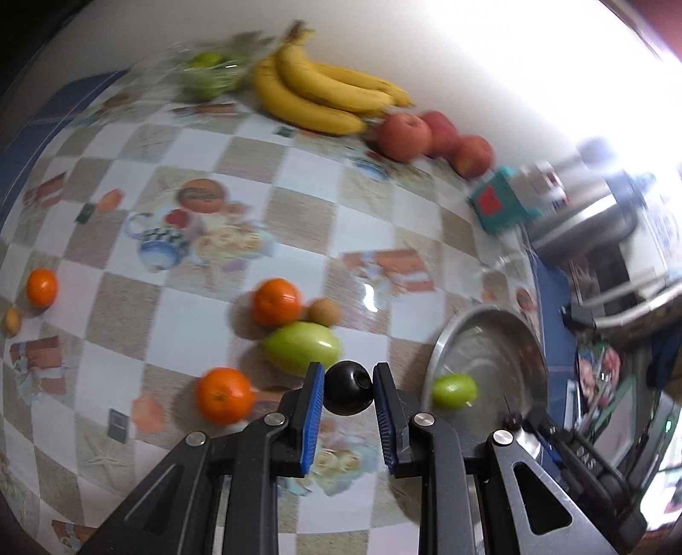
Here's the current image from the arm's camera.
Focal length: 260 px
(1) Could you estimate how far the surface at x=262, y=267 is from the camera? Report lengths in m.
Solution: 0.211 m
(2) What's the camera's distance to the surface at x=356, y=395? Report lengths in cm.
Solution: 11.8 cm
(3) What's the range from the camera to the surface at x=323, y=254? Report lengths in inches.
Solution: 9.2 in
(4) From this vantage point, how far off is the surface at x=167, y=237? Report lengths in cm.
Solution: 18.4 cm
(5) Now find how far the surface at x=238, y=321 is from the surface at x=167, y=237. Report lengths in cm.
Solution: 10.1 cm
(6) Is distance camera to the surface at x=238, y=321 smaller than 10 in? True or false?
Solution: true
